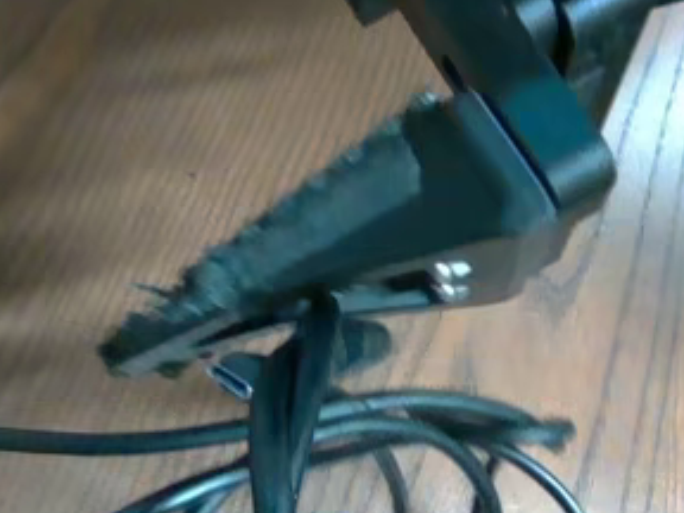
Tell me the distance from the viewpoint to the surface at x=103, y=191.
27.2 cm
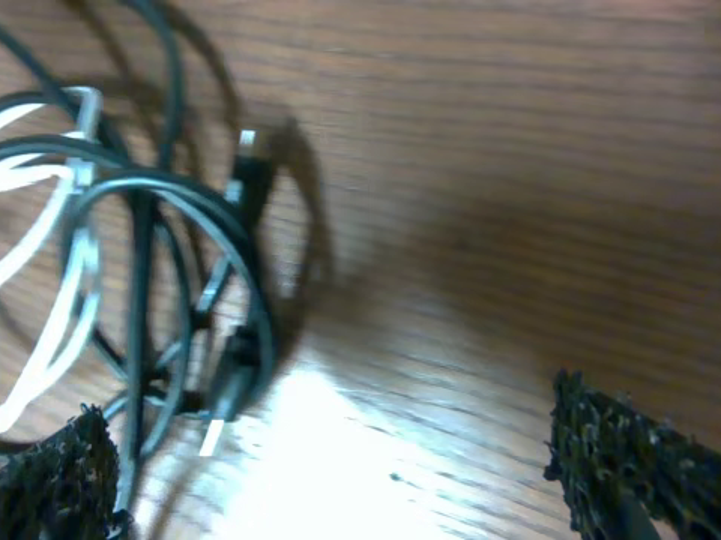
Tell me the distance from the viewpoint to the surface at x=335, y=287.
13.1 cm
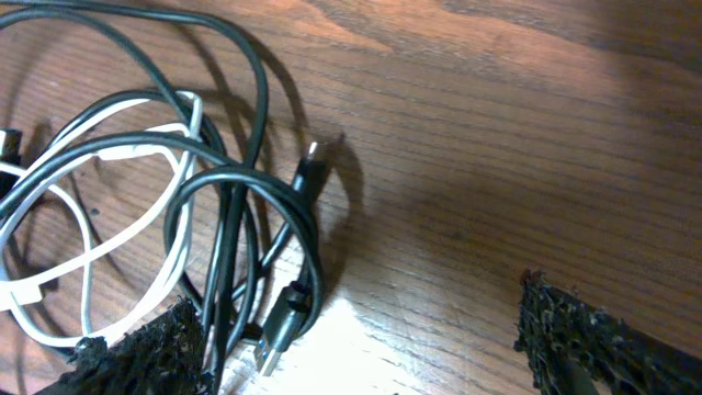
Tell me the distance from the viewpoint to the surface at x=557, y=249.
11.8 cm
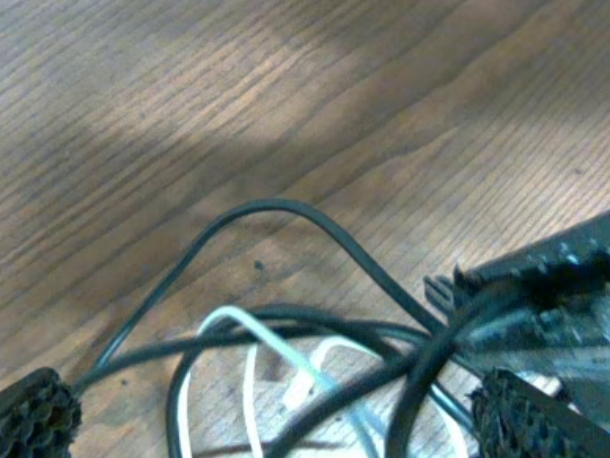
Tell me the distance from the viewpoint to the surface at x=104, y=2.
25.1 cm
